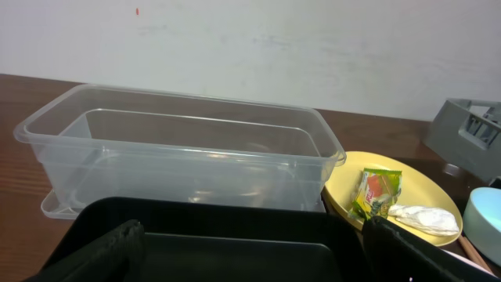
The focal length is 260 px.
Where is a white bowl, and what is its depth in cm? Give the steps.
Location: (482, 211)
Opposite edges: (482, 187), (482, 252)
Size in pixels = 252 − 187 = 65 px
Real size ≈ 8.5 cm
Depth = focal length × real size ÷ size in pixels = 260 × 8.5 ÷ 65 = 34.0 cm
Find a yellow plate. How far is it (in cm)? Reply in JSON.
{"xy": [423, 193], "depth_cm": 37.6}
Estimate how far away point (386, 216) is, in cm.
29.6
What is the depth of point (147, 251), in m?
0.250
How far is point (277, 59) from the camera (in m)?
0.556
